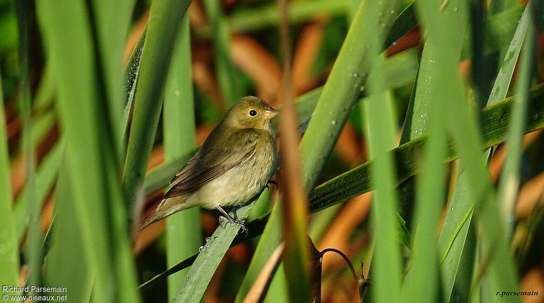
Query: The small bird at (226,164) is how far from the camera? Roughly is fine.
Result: approximately 0.47 m
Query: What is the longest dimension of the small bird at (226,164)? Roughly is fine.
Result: approximately 0.10 m
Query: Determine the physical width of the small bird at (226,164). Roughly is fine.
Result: approximately 0.04 m
